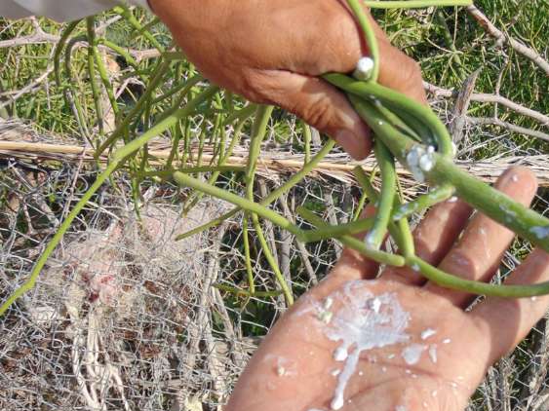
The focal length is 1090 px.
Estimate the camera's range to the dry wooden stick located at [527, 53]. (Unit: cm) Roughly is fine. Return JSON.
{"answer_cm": 86}
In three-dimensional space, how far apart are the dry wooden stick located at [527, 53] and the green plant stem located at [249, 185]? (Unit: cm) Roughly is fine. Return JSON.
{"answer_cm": 42}
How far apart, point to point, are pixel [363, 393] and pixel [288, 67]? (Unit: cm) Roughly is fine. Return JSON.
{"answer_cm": 15}
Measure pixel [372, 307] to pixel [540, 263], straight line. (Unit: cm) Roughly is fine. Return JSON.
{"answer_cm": 8}
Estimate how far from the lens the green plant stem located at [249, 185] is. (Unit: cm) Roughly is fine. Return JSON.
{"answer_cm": 51}
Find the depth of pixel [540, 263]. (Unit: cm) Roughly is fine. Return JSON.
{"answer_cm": 50}
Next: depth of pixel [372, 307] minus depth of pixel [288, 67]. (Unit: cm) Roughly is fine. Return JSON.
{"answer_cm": 8}
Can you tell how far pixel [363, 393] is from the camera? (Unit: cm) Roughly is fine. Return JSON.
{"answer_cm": 50}
